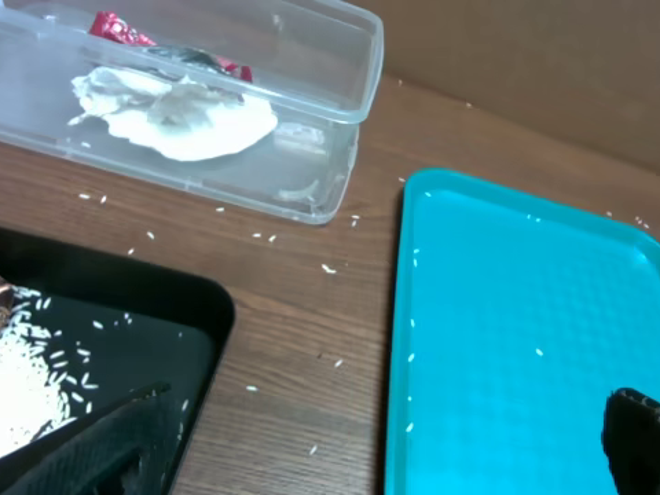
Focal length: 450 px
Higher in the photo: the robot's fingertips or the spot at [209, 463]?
the robot's fingertips
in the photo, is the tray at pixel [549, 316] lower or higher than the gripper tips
higher
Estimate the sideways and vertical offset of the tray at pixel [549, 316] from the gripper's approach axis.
right: 13.1 centimeters, down: 14.3 centimeters
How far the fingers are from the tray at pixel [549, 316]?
30.9 centimeters
